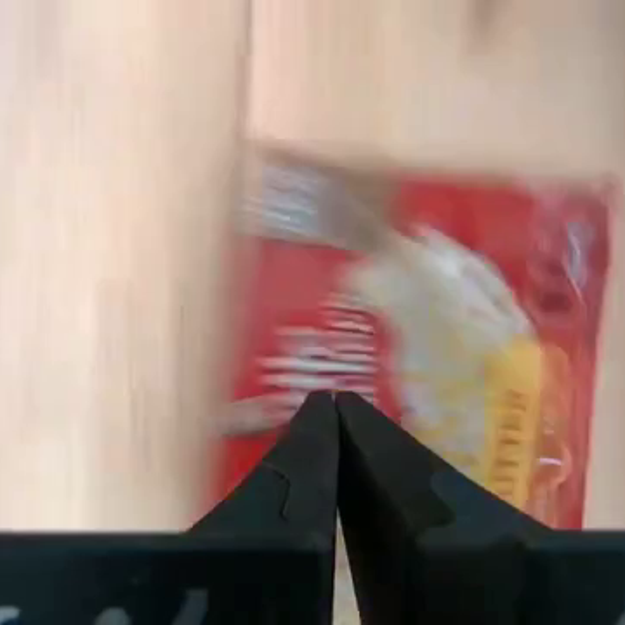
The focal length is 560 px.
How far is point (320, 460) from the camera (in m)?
0.07
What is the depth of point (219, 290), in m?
0.16
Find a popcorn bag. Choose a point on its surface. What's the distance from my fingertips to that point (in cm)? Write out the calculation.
Where the fingertips would meet: pixel (339, 411), depth ≈ 10.9 cm
Popcorn bag: pixel (422, 283), depth ≈ 16.1 cm
Forward = object depth - fingertip depth = 16.1 - 10.9 = 5.2 cm
Right of the fingertips ≈ 2.9 cm
Down from the fingertips ≈ -2.7 cm
Total distance = sqrt(forward^2 + right^2 + down^2) = sqrt(5.2^2 + 2.9^2 + (-2.7)^2) = 6.5 cm
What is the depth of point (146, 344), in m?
0.16
